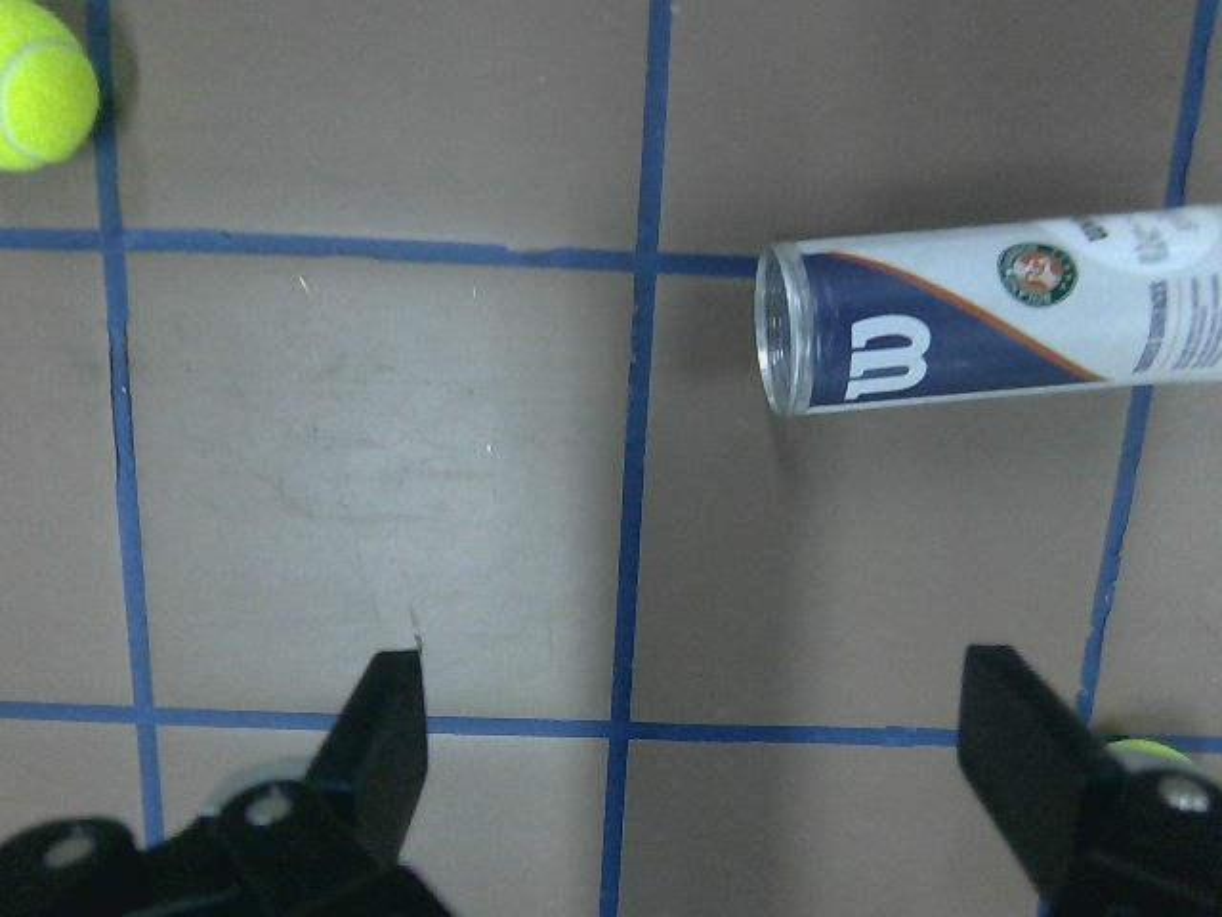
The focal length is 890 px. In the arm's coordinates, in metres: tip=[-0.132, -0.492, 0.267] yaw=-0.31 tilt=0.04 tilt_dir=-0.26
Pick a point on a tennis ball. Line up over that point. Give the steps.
Tennis ball: at (48, 85)
Spot straight below the gripper: (638, 422)
Offset right in the image: about -0.229 m
Offset up in the image: about 0.144 m
Image right, in the arm's axes = (cos(yaw), sin(yaw)) = (cos(-0.31), sin(-0.31)) = (0.952, -0.305)
Image up, in the arm's axes = (-sin(yaw), cos(yaw)) = (0.305, 0.952)
Move = offset right * image right + offset up * image up = -0.229 * (0.952, -0.305) + 0.144 * (0.305, 0.952) = (-0.174, 0.207) m
Goal = tip + move = (-0.132, -0.492) + (-0.174, 0.207) = (-0.306, -0.285) m
Distance to move = sqrt((-0.174)^2 + 0.207^2) = 0.270 m
Lined up to begin with (within 0.02 m)? 0.270 >= 0.02, so no
